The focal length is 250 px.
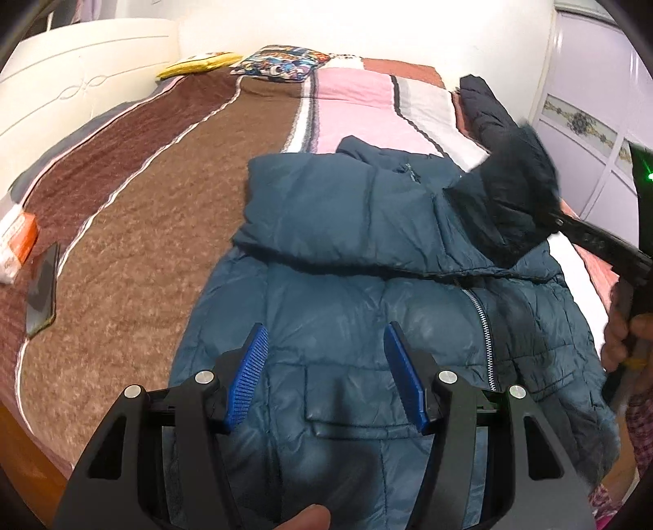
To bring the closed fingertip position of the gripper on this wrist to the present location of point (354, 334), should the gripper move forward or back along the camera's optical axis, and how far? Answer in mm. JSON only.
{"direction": "forward", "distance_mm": 62}

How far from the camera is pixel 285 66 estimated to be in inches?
33.01

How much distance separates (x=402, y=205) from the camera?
251mm

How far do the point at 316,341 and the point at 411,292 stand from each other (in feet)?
0.332

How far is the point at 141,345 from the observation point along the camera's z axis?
0.177 meters

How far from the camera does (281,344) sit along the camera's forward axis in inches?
6.99

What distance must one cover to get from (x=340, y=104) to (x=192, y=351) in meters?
1.004

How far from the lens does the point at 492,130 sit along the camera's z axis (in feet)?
2.597

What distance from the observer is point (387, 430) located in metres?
0.147

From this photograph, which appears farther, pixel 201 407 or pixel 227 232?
pixel 227 232

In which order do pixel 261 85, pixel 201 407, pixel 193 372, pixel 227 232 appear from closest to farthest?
pixel 201 407 < pixel 193 372 < pixel 227 232 < pixel 261 85

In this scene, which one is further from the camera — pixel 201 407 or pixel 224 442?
pixel 224 442

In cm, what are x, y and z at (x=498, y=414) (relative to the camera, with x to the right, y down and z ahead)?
(5.7, 4.8, 5.7)

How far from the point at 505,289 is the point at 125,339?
417 mm

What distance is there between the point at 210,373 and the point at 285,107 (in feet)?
2.841

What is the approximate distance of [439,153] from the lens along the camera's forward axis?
58.6 cm

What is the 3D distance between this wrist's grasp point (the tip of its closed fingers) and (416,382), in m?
0.065

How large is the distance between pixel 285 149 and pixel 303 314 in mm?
374

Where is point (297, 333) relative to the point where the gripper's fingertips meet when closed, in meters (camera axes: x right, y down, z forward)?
(-0.020, 0.015, 0.054)

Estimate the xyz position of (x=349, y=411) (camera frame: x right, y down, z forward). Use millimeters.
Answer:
(17, 98, 151)

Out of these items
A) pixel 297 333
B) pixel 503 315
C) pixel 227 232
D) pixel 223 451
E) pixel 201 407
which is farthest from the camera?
pixel 227 232

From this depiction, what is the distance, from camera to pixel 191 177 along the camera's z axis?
1.156ft

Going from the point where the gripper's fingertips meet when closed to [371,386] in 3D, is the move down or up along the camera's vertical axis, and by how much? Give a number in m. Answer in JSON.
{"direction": "down", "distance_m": 0.053}

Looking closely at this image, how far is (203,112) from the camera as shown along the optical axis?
2.113ft

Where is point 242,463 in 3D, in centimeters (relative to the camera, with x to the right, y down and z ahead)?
(-5.0, 11.8, 11.2)

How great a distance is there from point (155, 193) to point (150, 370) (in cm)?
27.9

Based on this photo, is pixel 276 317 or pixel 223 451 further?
pixel 276 317
